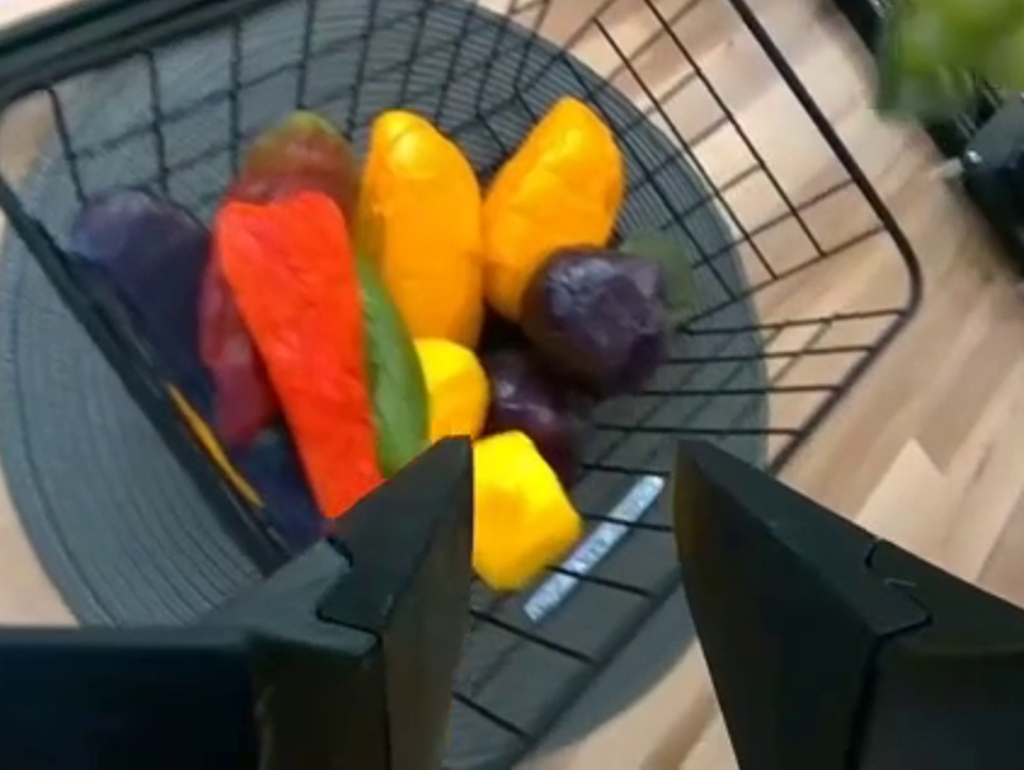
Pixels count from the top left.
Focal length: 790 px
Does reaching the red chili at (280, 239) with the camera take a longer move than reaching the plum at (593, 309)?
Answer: no
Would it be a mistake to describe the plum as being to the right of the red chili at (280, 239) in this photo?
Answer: no
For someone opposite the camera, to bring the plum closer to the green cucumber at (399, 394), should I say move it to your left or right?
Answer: right
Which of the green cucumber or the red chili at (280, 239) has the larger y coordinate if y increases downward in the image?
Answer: the green cucumber
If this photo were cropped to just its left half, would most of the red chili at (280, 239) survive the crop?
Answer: yes
